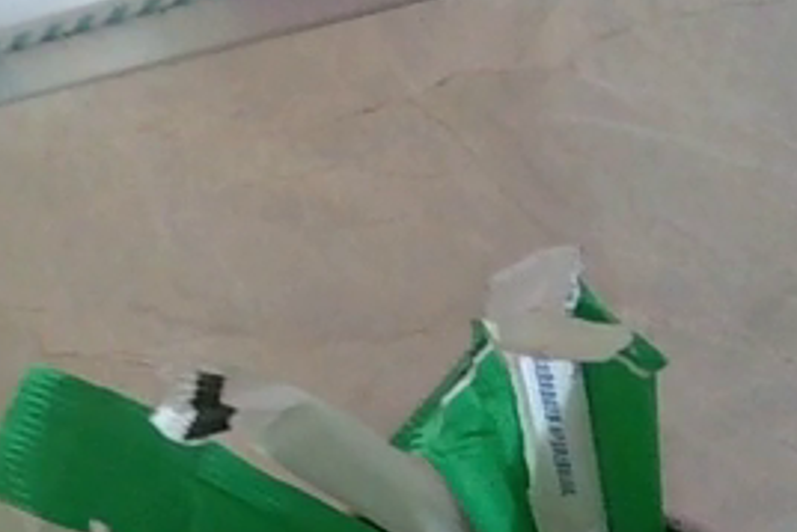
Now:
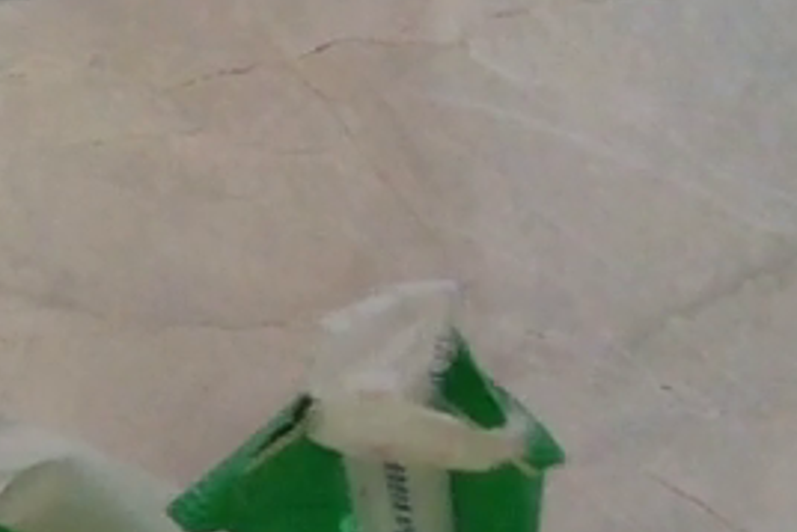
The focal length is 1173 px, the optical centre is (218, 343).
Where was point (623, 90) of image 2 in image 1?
[724, 94]
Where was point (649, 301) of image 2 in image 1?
[766, 284]
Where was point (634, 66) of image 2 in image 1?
[734, 71]
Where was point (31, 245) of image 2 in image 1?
[195, 280]
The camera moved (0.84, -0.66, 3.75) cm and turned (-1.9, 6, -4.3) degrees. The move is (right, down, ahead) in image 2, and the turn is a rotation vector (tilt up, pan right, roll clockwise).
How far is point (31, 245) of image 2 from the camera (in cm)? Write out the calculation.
Match in image 1: (195, 280)
Lens distortion: small
With the camera's turn undone = (195, 280) rotated by (1.9, -6, 4.3) degrees = (78, 234)
Parallax in x = 78 - 31 = 47 px
Pixels from centre = 78 - 218 = -140 px
Depth = (focal length · move right - pixels from centre · move ahead) / parallax = (1173 · 0.84 - (-140) · 3.75) / 47 = (985.32 - (-525)) / 47 = 1510.32 / 47 = 32.1 cm
